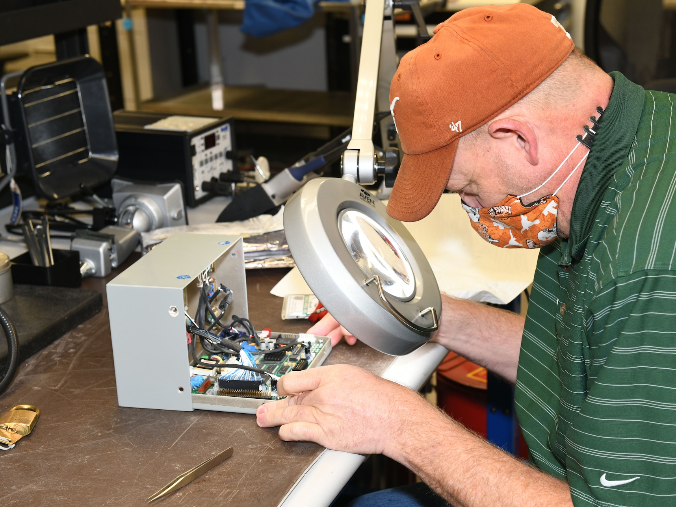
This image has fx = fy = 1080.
The real width of the metal tweezers at pixel 192,474 is roughly 1 cm.
From the look of it, the face mask at pixel 521,218 is 124 cm from the camera.
For the magnifier lens at pixel 377,253 versus the metal tweezers at pixel 192,474, the larger object is the magnifier lens.
distance from the magnifying lamp at pixel 362,265 to the face mask at pixel 521,218 is roughly 19 cm
The metal tweezers at pixel 192,474 lie at roughly 113 cm from the camera.
